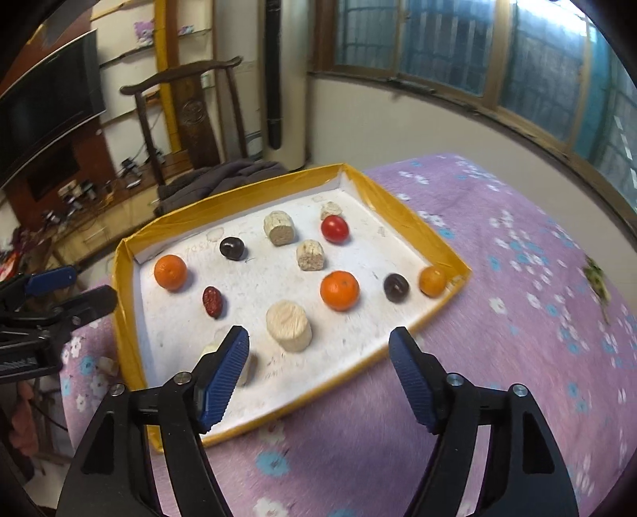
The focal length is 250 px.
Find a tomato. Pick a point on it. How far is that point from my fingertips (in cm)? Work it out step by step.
Where the fingertips would meet: pixel (318, 332), depth ≈ 12.9 cm
Tomato: pixel (335, 228), depth ≈ 26.1 cm
Ahead = object depth − fingertip depth = 26.1 − 12.9 = 13.2 cm
Right of the fingertips ≈ 1.9 cm
Down from the fingertips ≈ -7.6 cm
Straight-line distance = √(ahead² + right² + down²) = √(13.2² + 1.9² + (-7.6)²) = 15.3 cm
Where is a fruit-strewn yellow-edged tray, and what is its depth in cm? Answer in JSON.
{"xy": [162, 329], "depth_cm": 19.3}
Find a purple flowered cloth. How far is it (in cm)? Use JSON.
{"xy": [352, 455], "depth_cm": 13.9}
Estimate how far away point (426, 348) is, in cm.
20.0
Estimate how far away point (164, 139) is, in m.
1.429
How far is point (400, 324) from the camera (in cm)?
21.5
